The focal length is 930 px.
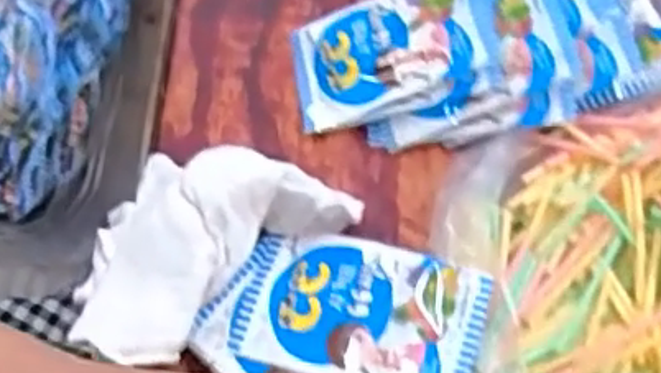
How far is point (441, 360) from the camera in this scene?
1.325ft

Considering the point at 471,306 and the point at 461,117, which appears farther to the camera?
the point at 461,117

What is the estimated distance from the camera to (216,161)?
431 millimetres

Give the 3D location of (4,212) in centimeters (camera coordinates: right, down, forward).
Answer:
(-18.8, 1.5, 53.8)

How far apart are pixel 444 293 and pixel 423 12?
0.485 ft

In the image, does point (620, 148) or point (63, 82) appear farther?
point (63, 82)

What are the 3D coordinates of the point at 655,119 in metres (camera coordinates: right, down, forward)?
(0.157, -0.033, 0.447)

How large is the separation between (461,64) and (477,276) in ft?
0.347

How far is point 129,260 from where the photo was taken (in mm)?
422

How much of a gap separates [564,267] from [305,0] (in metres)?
0.203

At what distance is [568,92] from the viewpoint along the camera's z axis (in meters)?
0.450

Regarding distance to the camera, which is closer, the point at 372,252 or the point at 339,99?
the point at 372,252

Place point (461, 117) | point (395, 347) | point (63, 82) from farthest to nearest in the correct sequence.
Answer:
point (63, 82) > point (461, 117) > point (395, 347)

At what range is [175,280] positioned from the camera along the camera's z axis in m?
0.407

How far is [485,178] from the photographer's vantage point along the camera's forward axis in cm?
43.7

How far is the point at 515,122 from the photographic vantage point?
18.05 inches

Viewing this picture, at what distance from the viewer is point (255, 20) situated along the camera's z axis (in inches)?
19.91

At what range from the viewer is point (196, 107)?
1.591ft

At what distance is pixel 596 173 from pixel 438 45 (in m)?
0.098

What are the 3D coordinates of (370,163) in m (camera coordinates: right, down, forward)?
(0.020, -0.012, 0.470)

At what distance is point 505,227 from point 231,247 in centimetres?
13.0

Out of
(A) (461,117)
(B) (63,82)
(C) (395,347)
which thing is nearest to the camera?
(C) (395,347)

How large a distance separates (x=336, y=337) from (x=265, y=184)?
7.4 centimetres
